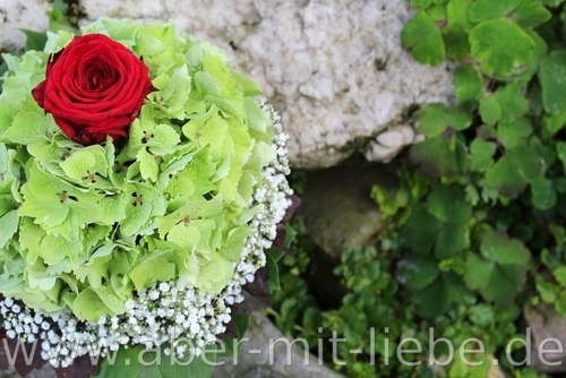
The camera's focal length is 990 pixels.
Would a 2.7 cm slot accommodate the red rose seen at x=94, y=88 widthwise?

no

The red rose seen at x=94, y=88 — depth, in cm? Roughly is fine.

52 cm, roughly.

